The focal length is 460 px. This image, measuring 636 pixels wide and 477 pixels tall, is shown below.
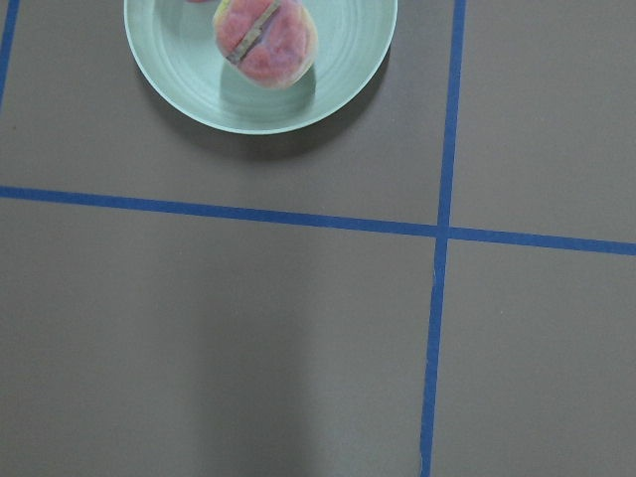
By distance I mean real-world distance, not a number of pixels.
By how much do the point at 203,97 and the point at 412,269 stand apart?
0.238 meters

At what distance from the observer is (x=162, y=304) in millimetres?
400

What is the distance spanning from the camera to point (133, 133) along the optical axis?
41.2cm

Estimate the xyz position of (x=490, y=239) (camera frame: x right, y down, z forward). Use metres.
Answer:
(0.150, 0.003, 0.400)

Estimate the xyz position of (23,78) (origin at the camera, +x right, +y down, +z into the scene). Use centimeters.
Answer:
(-27.0, -14.5, 41.8)

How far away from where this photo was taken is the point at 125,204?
40.7 cm

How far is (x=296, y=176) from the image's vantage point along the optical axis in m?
0.407

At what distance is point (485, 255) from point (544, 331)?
0.081m

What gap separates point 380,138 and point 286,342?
0.197 meters

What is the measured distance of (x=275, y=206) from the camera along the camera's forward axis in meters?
0.406

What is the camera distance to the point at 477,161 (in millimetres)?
406

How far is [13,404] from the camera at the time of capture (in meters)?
0.395

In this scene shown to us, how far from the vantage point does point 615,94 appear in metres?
0.409

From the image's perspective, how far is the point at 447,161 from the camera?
0.406 metres

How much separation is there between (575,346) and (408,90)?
0.265 meters

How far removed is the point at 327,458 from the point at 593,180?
1.097 feet

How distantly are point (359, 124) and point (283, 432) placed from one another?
0.905ft

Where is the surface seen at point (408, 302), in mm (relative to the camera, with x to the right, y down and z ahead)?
(79, 57, 397)
